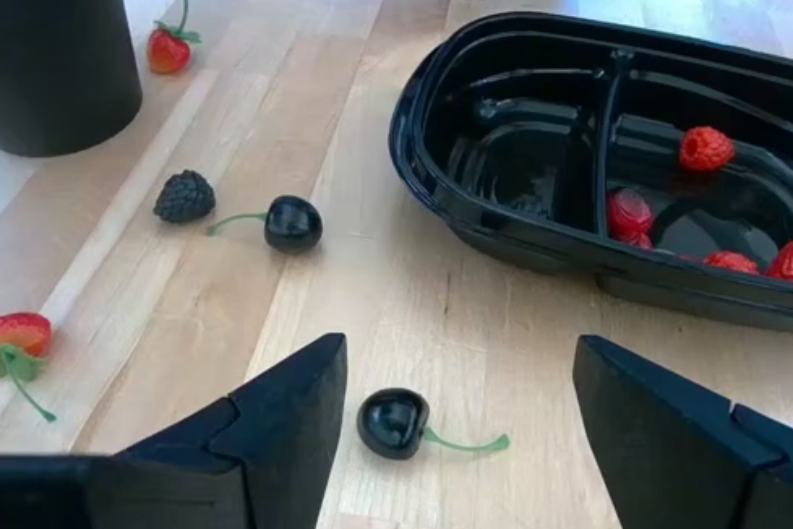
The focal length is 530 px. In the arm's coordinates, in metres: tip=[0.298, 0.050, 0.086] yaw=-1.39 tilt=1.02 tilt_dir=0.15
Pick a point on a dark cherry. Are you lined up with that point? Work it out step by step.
Dark cherry: at (391, 421)
Where the gripper would land, going straight down: (434, 489)
Error right in the picture ≈ -0.015 m
Error up in the picture ≈ 0.017 m
Picture right, in the arm's axes = (cos(yaw), sin(yaw)) = (cos(-1.39), sin(-1.39)) = (0.180, -0.984)
Picture up, in the arm's axes = (-sin(yaw), cos(yaw)) = (0.984, 0.180)
Move = error right * picture right + error up * picture up = -0.015 * (0.180, -0.984) + 0.017 * (0.984, 0.180) = (0.014, 0.018) m
New position = tip + move = (0.298, 0.050) + (0.014, 0.018) = (0.312, 0.068) m
Length of the move = sqrt(0.014^2 + 0.018^2) = 0.023 m
Lined up (within 0.02 m)? 0.023 >= 0.02, so no
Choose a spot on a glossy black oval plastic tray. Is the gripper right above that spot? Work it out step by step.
Glossy black oval plastic tray: at (544, 253)
Where the gripper would land, going straight down: (434, 489)
Error right in the picture ≈ 0.041 m
Error up in the picture ≈ 0.076 m
Picture right, in the arm's axes = (cos(yaw), sin(yaw)) = (cos(-1.39), sin(-1.39)) = (0.180, -0.984)
Picture up, in the arm's axes = (-sin(yaw), cos(yaw)) = (0.984, 0.180)
Move = error right * picture right + error up * picture up = 0.041 * (0.180, -0.984) + 0.076 * (0.984, 0.180) = (0.082, -0.027) m
New position = tip + move = (0.298, 0.050) + (0.082, -0.027) = (0.380, 0.023) m
Length of the move = sqrt(0.082^2 + (-0.027)^2) = 0.086 m
Lined up (within 0.02 m)? 0.086 >= 0.02, so no
